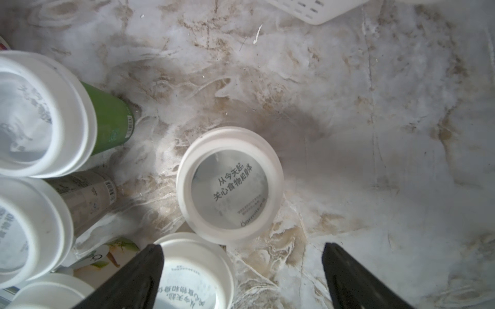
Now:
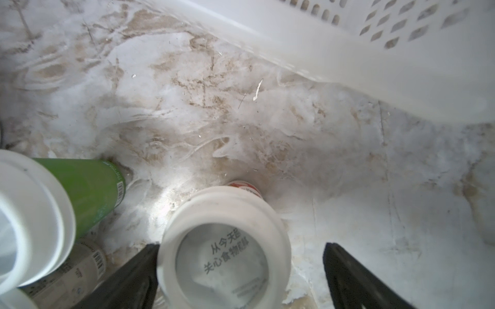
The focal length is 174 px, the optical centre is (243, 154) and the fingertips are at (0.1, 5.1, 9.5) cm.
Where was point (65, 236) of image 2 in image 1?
[90, 134]
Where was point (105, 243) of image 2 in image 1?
[115, 175]
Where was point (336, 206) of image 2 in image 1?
[326, 145]
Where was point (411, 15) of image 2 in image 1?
out of view
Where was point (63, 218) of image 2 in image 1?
[89, 117]
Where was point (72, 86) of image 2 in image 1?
[84, 24]
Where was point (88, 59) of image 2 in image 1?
out of view
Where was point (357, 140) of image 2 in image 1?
[347, 85]
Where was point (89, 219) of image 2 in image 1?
[106, 136]
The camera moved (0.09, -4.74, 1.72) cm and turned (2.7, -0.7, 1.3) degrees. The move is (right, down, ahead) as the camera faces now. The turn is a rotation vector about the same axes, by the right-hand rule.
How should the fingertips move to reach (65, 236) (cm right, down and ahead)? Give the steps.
In image 1: (90, 134)
Lens distortion: small
With the camera's turn undone = (90, 134) rotated by (-2.7, 0.7, -1.3) degrees = (94, 146)
Disparity in y = 146 - 236 = -90 px
Pixels from centre = 146 - 154 = -8 px
Depth = (focal length × move down - pixels from centre × move ahead) / disparity = (174 × (-4.74) - (-8) × 1.72) / (-90) = (-824.76 - (-13.76)) / (-90) = -811 / (-90) = 9.0 cm
Right of the camera ≈ -9.3 cm
Down from the camera ≈ 4.0 cm
Offset = (right, down, depth) - fingertips = (-9.3, 4.0, 9.0) - (0.1, 5.1, 9.5) = (-9.4, -1.1, -0.5) cm
Between the fingers? no
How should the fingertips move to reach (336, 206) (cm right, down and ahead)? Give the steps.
In image 1: (326, 145)
Lens distortion: small, but non-square pixels can throw off triangulation
Depth ≈ 16.3 cm
Right of the camera ≈ 8.8 cm
Down from the camera ≈ 4.6 cm
Offset = (right, down, depth) - fingertips = (8.8, 4.6, 16.3) - (0.1, 5.1, 9.5) = (8.7, -0.5, 6.8) cm
Between the fingers? no
